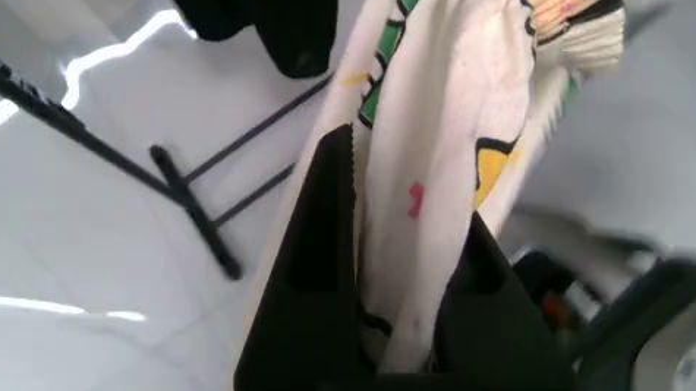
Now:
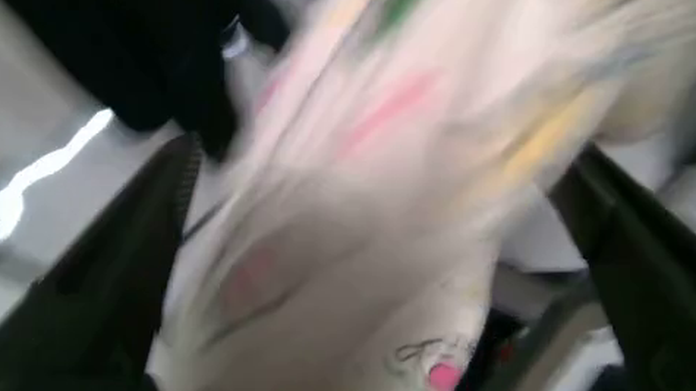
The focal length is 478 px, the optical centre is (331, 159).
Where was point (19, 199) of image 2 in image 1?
[77, 79]
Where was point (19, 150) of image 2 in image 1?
[81, 29]
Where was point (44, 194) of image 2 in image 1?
[102, 77]
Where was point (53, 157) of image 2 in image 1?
[113, 41]
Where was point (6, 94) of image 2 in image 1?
out of view
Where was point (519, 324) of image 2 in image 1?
[574, 279]
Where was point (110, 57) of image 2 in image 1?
out of view
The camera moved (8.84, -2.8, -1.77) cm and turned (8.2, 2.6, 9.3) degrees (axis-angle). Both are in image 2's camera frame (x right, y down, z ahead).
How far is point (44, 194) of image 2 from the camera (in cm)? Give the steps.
Match in image 1: (102, 77)
Lens distortion: small
Without the rotation = (102, 77) rotated by (-8.2, -2.6, -9.3) degrees = (72, 185)
Disparity in x = 72 - 44 = 28 px
Pixels from centre = 72 - 331 = -259 px
Depth = (focal length · move right - pixels from centre · move ahead) / disparity = (478 · 8.84 - (-259) · (-1.77)) / 28 = (4225.52 - 458.43) / 28 = 3767.09 / 28 = 134.5 cm
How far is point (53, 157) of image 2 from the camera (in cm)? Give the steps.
Match in image 1: (113, 41)
Lens distortion: small
Without the rotation = (113, 41) rotated by (-8.2, -2.6, -9.3) degrees = (80, 148)
Disparity in x = 80 - 53 = 27 px
Pixels from centre = 80 - 331 = -251 px
Depth = (focal length · move right - pixels from centre · move ahead) / disparity = (478 · 8.84 - (-251) · (-1.77)) / 27 = (4225.52 - 444.27) / 27 = 3781.25 / 27 = 140.0 cm
